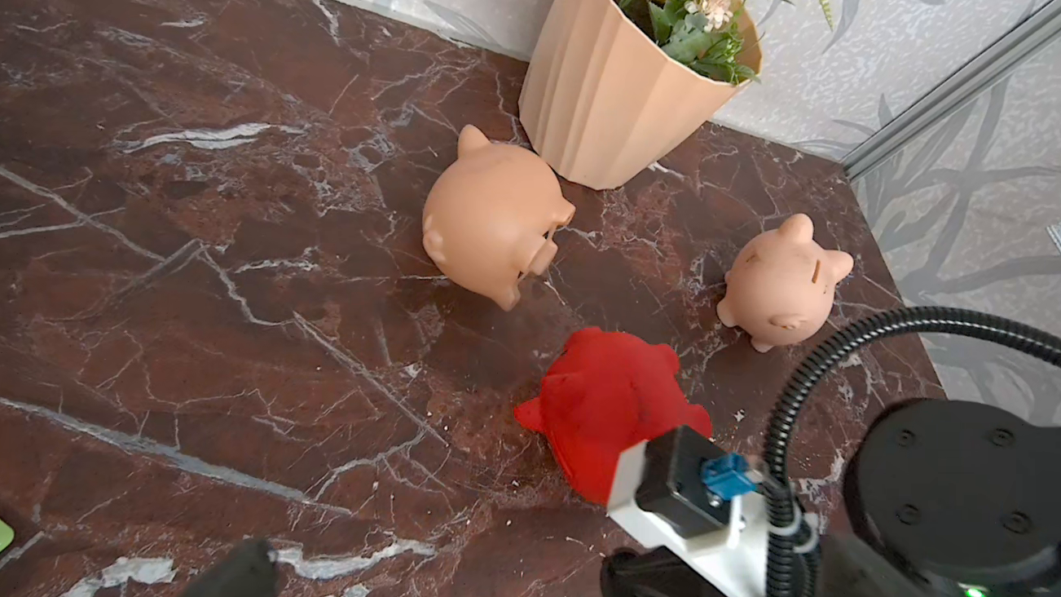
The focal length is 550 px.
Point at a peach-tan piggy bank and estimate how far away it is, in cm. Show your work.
Position in the image: (783, 277)
Edges: (747, 333), (816, 243)
Span in the image = sqrt((816 - 747)^2 + (333 - 243)^2) = 113 px
True span: about 11.0 cm
Distance = focal length * true span / span in the image = 550 * 11.0 / 113 = 53.5 cm
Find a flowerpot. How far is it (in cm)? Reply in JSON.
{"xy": [614, 104], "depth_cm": 48.2}
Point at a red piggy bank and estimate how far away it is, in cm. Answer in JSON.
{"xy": [609, 404], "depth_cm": 36.3}
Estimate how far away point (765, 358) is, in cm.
60.6
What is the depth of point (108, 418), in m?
0.313
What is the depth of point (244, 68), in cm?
46.2
